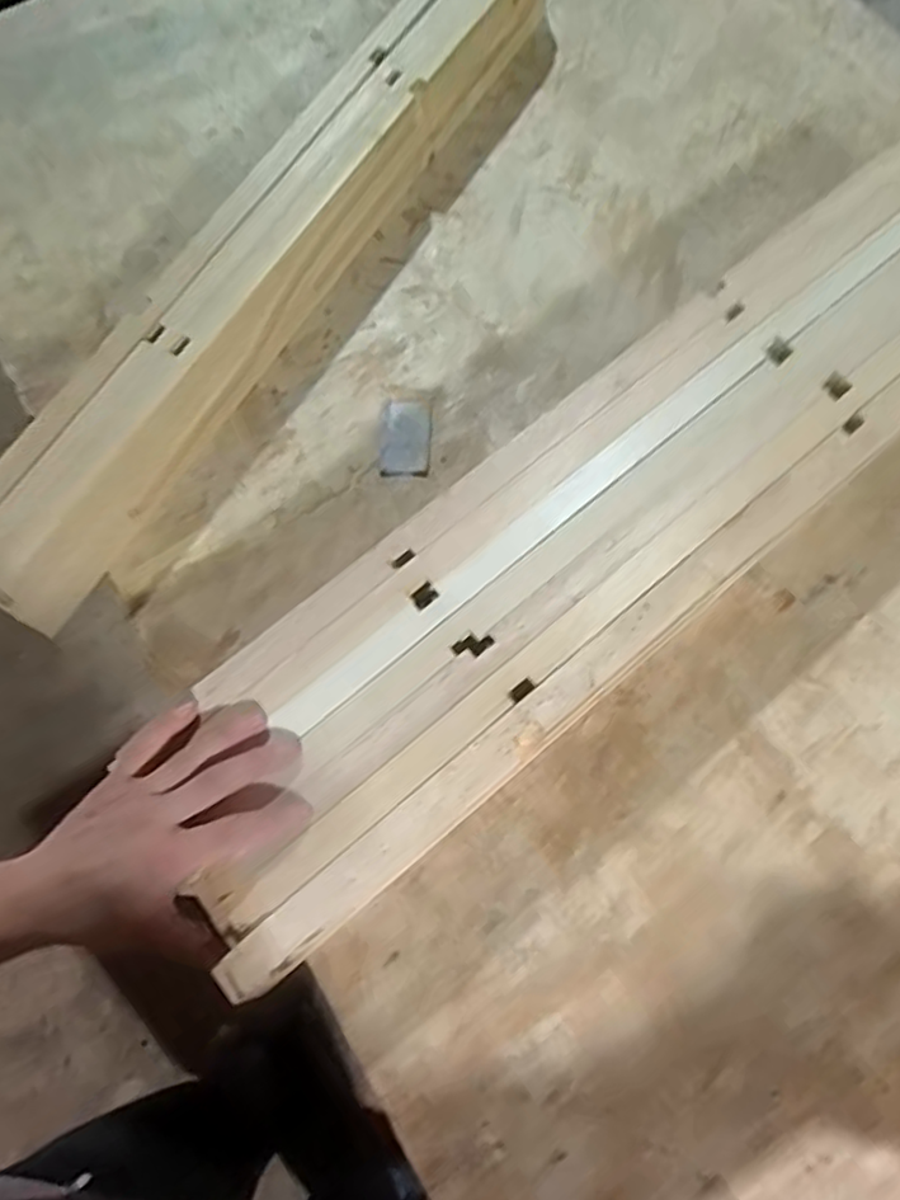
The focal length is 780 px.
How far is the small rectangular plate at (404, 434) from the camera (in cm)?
66.9
